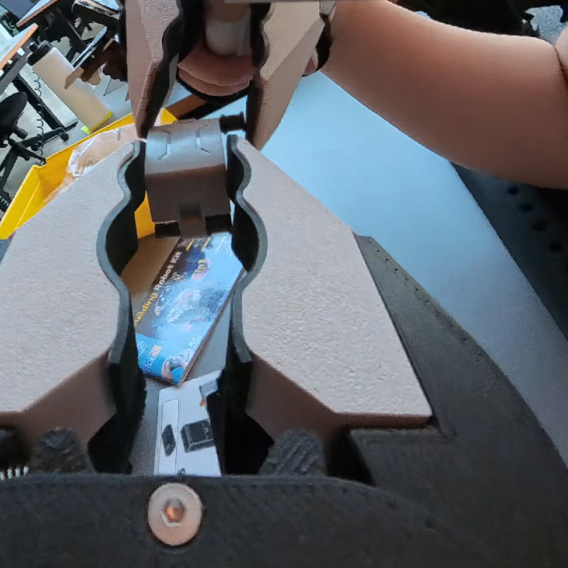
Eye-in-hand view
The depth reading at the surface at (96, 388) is 7.0 centimetres.
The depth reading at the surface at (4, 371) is 6.6 centimetres.
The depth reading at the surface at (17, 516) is 5.2 centimetres.
